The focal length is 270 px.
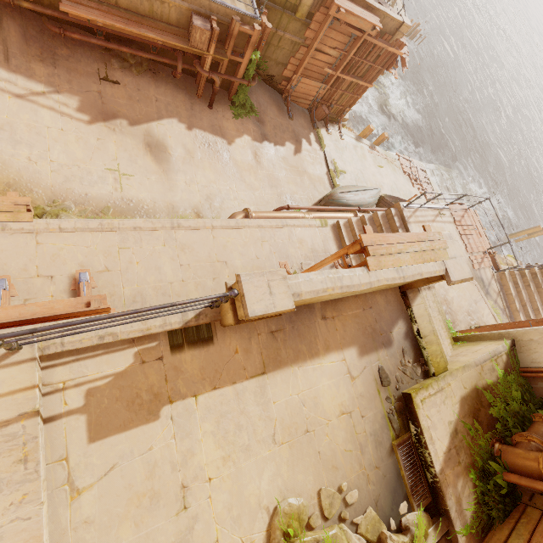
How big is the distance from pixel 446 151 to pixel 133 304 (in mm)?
37449

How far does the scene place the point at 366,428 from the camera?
181 inches

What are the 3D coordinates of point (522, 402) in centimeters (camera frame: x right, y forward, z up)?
(588, 637, -307)

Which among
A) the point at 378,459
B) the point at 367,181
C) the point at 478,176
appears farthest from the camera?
the point at 478,176

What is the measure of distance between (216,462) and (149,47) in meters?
12.1

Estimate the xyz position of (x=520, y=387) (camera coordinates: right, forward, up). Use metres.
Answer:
(6.08, 6.62, -2.83)

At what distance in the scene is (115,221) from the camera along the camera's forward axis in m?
7.09

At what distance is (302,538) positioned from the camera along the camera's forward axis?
351 centimetres

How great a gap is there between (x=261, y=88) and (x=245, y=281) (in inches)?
530

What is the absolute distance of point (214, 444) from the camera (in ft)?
11.5

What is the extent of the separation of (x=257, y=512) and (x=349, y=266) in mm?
3800

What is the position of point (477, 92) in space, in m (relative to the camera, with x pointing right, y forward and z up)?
(33.13, 43.72, 28.76)

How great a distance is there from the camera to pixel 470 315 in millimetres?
10445

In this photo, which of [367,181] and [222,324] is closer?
[222,324]

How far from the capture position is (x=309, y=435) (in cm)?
412

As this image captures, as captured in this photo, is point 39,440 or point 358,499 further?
point 358,499

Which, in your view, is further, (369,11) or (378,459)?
(369,11)

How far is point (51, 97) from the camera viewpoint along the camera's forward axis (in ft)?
25.8

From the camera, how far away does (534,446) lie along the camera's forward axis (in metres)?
5.31

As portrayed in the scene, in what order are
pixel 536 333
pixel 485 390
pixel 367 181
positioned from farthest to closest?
1. pixel 367 181
2. pixel 536 333
3. pixel 485 390

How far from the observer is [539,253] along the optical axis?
3484 cm

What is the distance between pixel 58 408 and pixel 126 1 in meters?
10.8

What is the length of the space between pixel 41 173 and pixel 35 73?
124 inches
